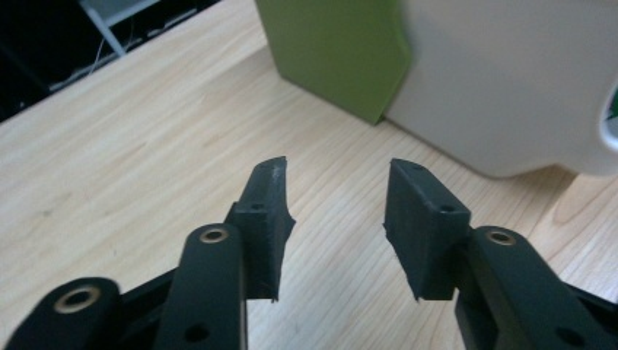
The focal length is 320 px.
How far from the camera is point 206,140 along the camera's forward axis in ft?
0.883

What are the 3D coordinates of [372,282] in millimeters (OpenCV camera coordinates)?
(34, 57, 169)

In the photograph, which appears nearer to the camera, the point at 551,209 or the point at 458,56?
the point at 458,56

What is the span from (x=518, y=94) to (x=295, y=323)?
0.153 metres

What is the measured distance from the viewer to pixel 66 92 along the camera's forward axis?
0.380 m

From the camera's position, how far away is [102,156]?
0.285m

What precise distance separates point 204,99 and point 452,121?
0.745ft

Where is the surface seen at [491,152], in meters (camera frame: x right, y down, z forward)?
(0.102, -0.013, 0.176)

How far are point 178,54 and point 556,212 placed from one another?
0.394m

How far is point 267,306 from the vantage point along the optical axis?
0.567 ft

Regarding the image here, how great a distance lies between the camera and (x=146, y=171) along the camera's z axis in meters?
0.261

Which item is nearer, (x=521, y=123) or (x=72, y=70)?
(x=521, y=123)

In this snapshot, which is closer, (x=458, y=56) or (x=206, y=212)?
(x=458, y=56)

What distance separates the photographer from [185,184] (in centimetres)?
24.2

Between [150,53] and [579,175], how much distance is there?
443 mm

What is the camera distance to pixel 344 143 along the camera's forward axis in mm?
234

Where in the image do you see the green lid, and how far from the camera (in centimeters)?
[335,50], 21.2 centimeters

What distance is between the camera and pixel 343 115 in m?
0.253
